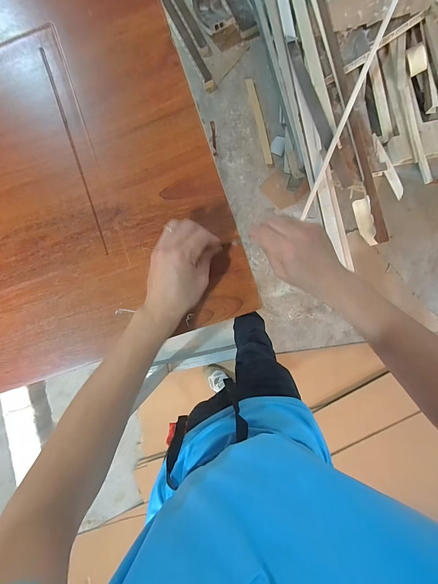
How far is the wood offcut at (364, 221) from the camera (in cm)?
100.9
